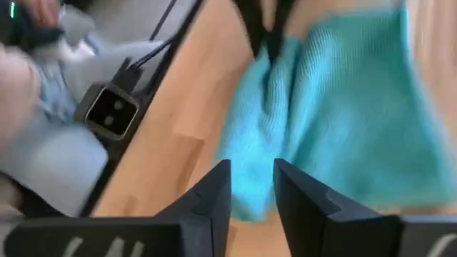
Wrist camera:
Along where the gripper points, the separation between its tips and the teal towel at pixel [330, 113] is 6.1 centimetres.
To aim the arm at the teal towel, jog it 6.1 centimetres right and 0.9 centimetres up.
